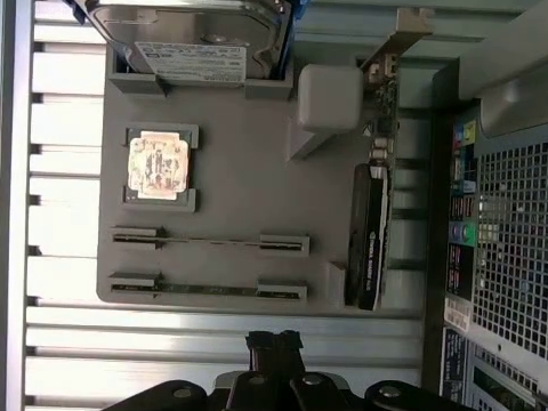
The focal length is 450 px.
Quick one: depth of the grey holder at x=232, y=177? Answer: 0.341 m.
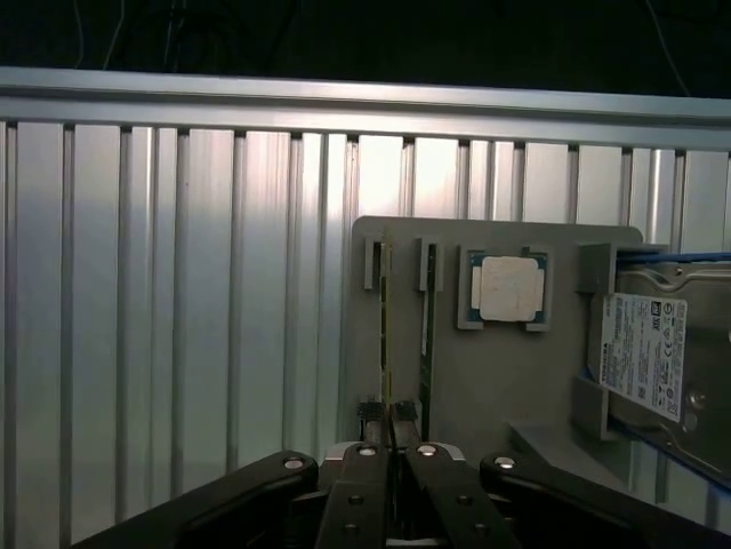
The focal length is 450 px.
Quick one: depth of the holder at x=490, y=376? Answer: 0.316 m.
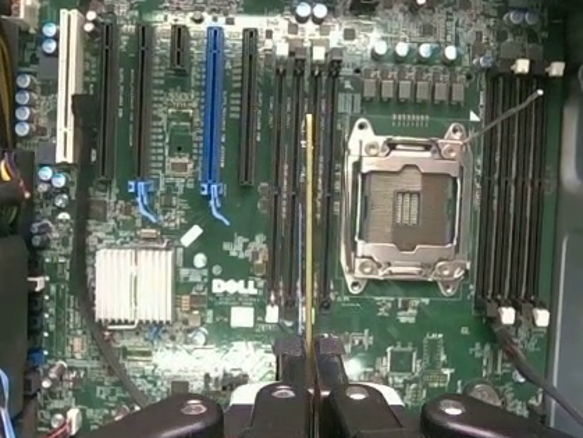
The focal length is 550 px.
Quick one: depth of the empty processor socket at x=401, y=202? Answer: 0.326 m.
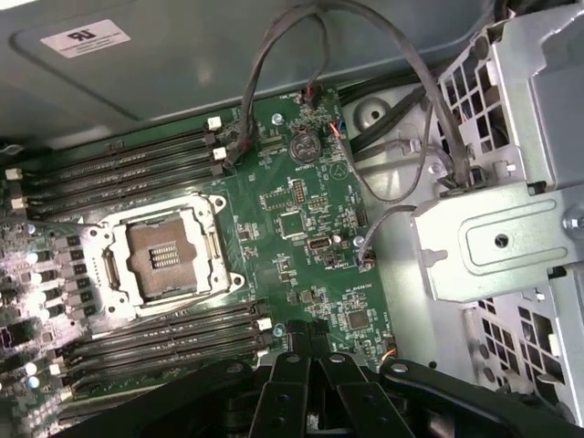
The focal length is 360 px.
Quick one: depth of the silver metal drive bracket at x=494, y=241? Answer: 0.164 m.
